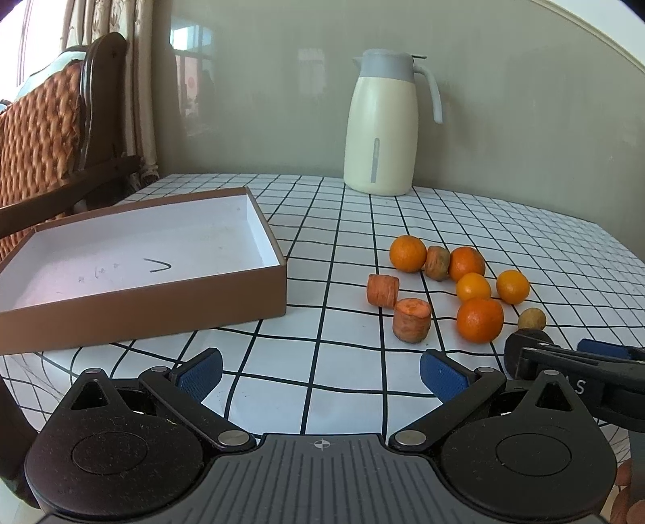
Question: Which one is less deep in the scene, the brown cardboard tray at column 161, row 300 or point column 118, row 142?
Answer: the brown cardboard tray at column 161, row 300

Question: Which one is more distant from the lens: point column 308, row 403 or point column 136, row 284?
Answer: point column 136, row 284

Question: Please determine how far apart the brown cardboard tray at column 161, row 300 and point column 551, row 149 are. Measure in meters.
Answer: around 0.81 metres

Question: So how far away from us is point column 310, row 339 in this picture, in meters?
Answer: around 0.22 metres

Question: how far point column 271, row 55 from point column 308, row 403
Measure in meters.
Answer: around 0.66 metres

